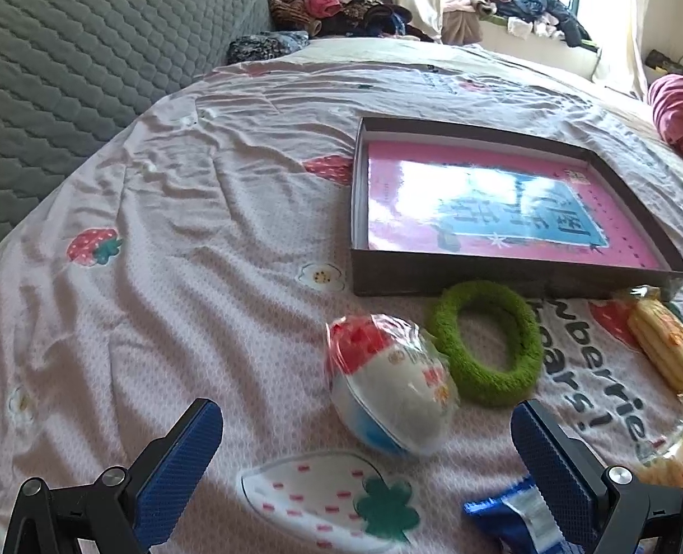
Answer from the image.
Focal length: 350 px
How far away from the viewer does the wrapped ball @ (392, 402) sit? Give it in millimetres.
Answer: around 126 millimetres
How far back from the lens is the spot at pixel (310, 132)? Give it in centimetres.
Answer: around 40.2 centimetres
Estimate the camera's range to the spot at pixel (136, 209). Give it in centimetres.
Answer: around 29.9 centimetres
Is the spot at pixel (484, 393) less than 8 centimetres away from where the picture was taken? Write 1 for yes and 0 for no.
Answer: 0
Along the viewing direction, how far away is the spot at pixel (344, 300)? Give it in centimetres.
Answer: around 21.8 centimetres
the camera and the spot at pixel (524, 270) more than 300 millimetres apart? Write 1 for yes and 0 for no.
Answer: 0
